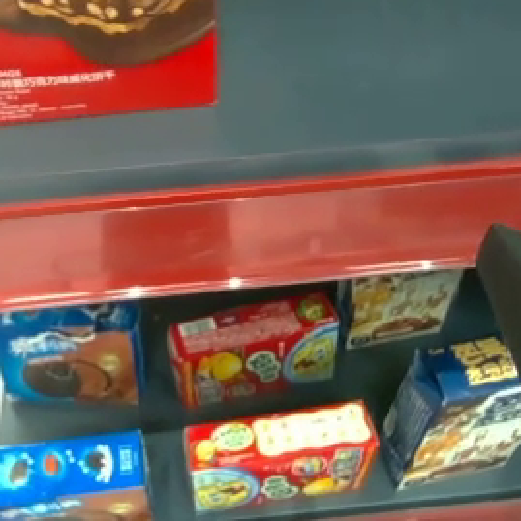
In the real world, the longest dimension of the orange box at (287, 454) is about 0.135 metres.
